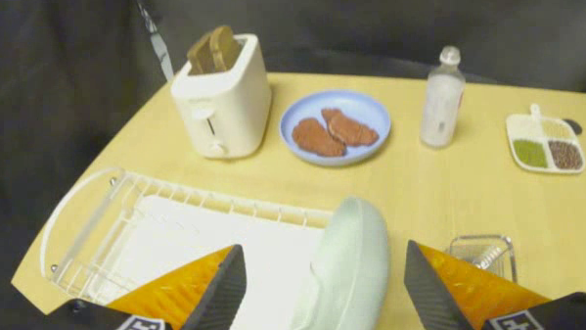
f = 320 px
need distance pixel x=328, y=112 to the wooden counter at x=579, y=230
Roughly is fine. 52 centimetres
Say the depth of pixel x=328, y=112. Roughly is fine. 61 centimetres
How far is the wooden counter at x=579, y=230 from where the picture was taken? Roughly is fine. 34 centimetres
